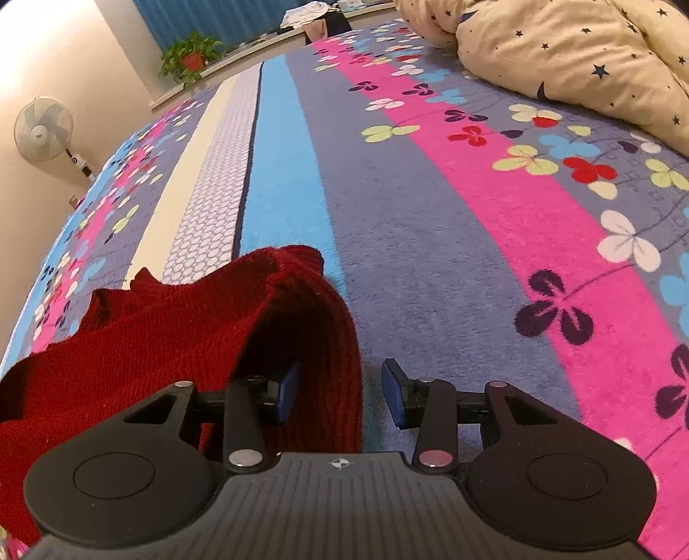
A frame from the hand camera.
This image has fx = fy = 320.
is the striped flowered bedspread at pixel (x=430, y=223) further away than 100 mm from cam
Answer yes or no.

Yes

ok so point (x=525, y=370) and the potted plant at pixel (x=191, y=54), which one is further away from the camera in this shot

potted plant at pixel (x=191, y=54)

How far is point (x=417, y=480) from where the picture was taken (millimeters)? No need to be exact.

50

What's the camera depth reading for point (x=100, y=126) (millimeters)? No need to be exact.

1477

